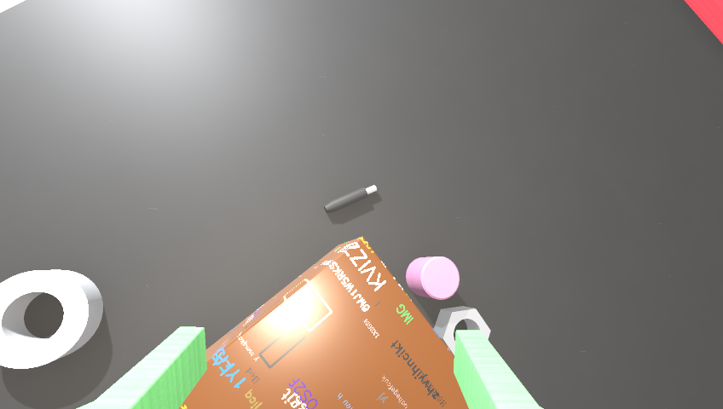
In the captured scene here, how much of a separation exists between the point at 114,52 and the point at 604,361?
51.6 centimetres

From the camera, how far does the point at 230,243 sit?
0.262 m

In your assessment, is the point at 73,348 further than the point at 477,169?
No

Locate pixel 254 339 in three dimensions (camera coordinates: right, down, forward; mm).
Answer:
(-57, 71, 176)

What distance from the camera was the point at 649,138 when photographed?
0.394m

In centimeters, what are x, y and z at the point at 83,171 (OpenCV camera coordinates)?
(-20.5, -2.4, 24.6)

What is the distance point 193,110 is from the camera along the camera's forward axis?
0.273 metres

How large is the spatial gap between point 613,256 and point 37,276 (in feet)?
1.609

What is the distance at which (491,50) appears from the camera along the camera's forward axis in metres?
0.360

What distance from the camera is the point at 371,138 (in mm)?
307

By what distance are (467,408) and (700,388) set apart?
33.4 cm

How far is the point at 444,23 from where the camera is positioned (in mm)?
351

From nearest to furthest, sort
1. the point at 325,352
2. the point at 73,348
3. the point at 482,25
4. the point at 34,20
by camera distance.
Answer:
the point at 325,352
the point at 73,348
the point at 34,20
the point at 482,25

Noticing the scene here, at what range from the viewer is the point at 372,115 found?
31.2 cm

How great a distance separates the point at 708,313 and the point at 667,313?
6.1cm

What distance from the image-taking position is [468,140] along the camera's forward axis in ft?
1.091

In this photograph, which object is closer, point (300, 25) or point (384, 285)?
point (384, 285)
